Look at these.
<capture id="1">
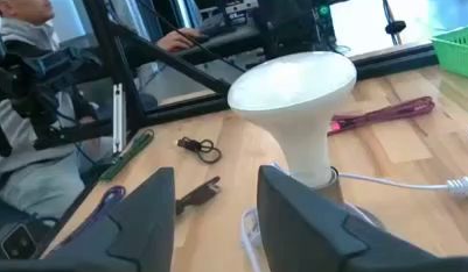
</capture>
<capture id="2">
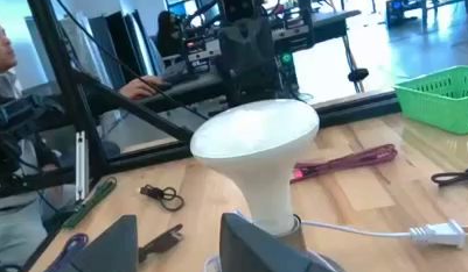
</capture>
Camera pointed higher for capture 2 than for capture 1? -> Yes.
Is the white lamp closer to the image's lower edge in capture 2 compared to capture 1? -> Yes.
